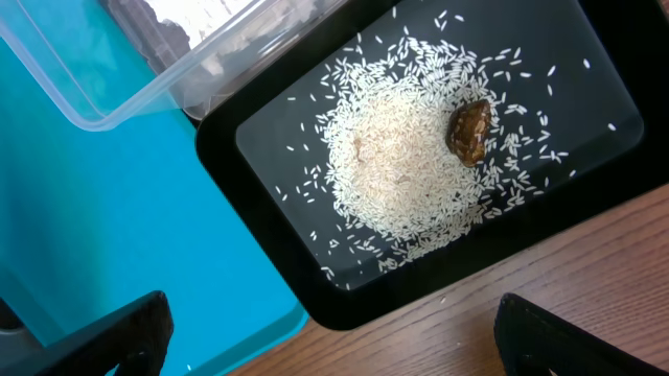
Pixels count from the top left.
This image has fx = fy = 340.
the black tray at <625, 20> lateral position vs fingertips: right: 167mm
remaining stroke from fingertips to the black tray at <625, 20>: 144mm
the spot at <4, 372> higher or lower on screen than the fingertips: lower
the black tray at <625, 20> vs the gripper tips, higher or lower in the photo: higher
